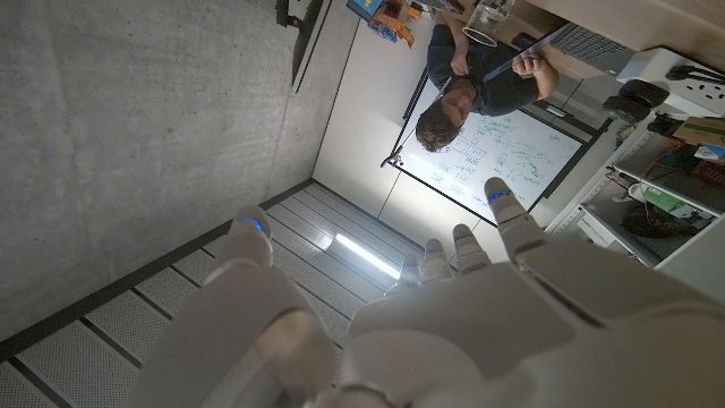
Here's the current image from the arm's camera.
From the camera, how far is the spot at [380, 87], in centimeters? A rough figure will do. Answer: Around 228 cm.
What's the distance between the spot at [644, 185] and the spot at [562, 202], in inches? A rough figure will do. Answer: Around 22 in.
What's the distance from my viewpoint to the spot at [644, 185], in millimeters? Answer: Around 1472 mm.
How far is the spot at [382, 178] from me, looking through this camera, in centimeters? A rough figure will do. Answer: Around 256 cm.
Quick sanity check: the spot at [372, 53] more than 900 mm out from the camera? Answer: Yes.
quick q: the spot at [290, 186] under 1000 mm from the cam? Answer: No.
